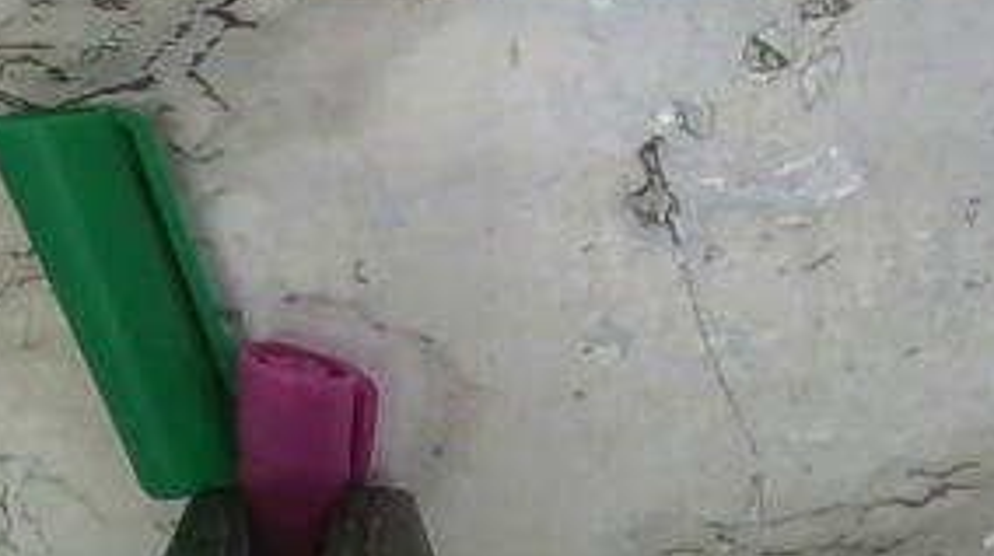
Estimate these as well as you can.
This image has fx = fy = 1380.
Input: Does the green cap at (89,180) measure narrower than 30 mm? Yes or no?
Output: yes
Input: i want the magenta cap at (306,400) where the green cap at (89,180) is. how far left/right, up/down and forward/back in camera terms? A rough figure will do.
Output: left by 20 mm; up by 21 mm; back by 6 mm
